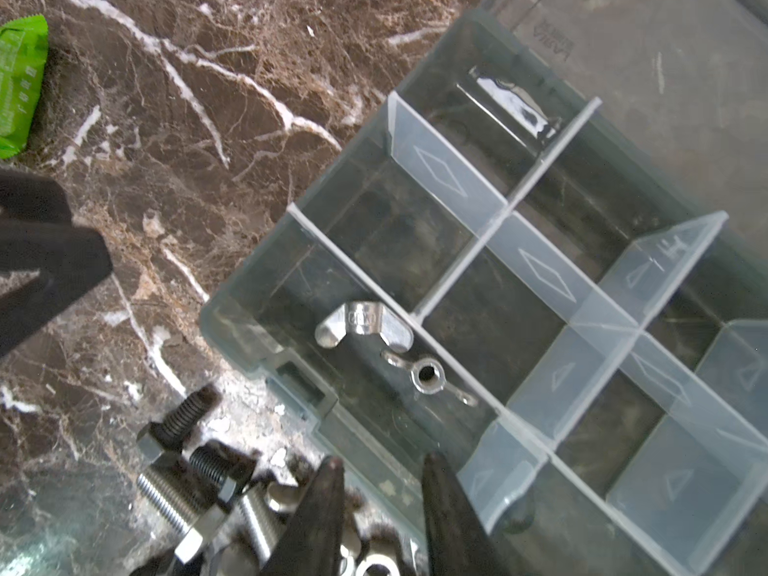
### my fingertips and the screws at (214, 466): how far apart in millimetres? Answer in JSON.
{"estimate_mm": 131}

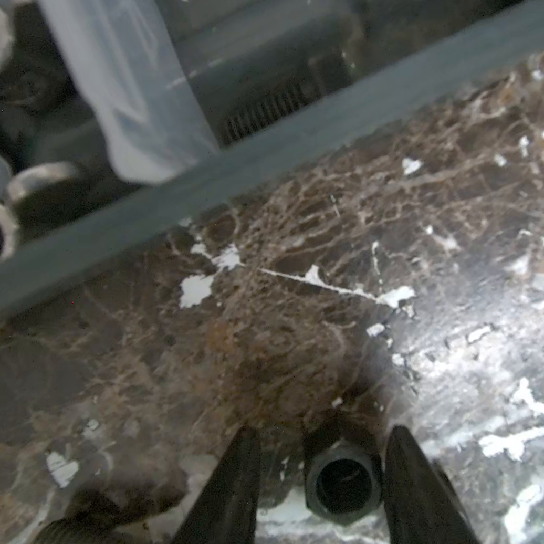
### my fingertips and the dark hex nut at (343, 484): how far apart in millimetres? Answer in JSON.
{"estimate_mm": 11}

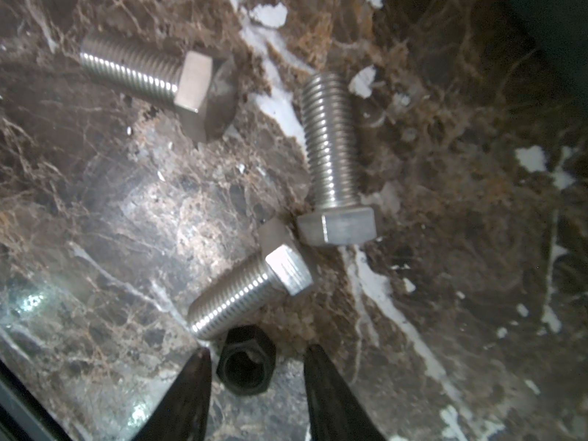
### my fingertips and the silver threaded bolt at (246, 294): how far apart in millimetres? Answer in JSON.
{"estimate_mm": 29}

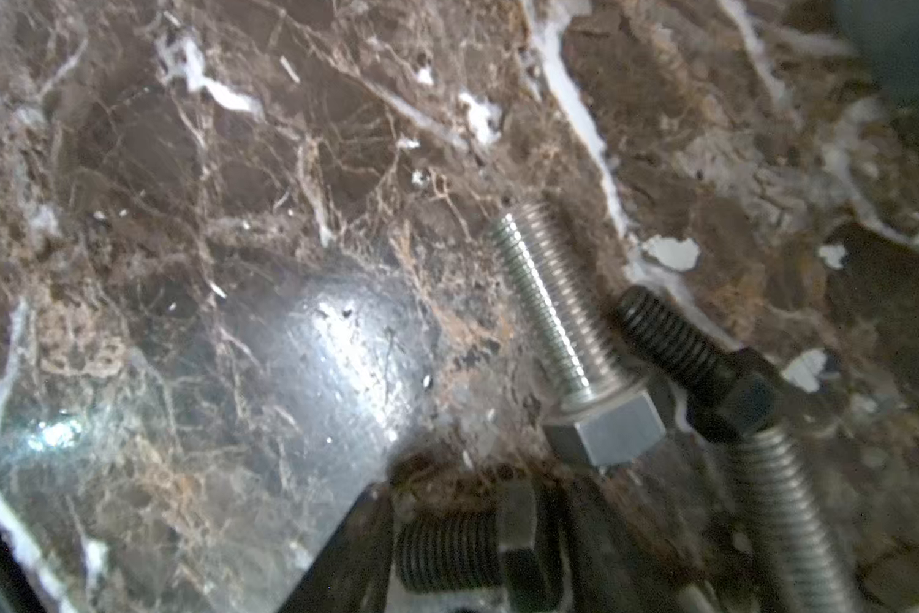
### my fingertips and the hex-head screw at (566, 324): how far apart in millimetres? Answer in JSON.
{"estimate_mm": 45}

